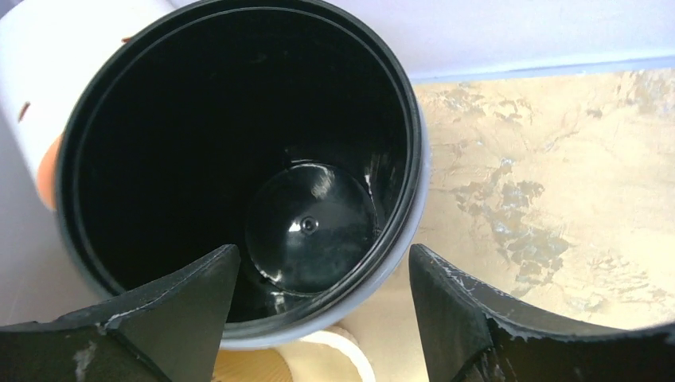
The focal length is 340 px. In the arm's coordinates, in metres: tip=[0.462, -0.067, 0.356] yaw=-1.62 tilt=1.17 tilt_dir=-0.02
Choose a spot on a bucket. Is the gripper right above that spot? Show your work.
Bucket: pixel (244, 142)
Where the gripper would land: (353, 291)
Offset right in the image ≈ -0.119 m
Offset up in the image ≈ 0.157 m
Image right, in the arm's axes = (cos(yaw), sin(yaw)) = (cos(-1.62), sin(-1.62)) = (-0.049, -0.999)
Image up, in the arm's axes = (-sin(yaw), cos(yaw)) = (0.999, -0.049)
Move = offset right × image right + offset up × image up = -0.119 × (-0.049, -0.999) + 0.157 × (0.999, -0.049) = (0.163, 0.111) m
Goal = tip + move = (0.462, -0.067) + (0.163, 0.111) = (0.625, 0.044) m
Length of the move = √(0.163² + 0.111²) = 0.197 m
Lined up (within 0.02 m)? 0.197 ≥ 0.02, so no
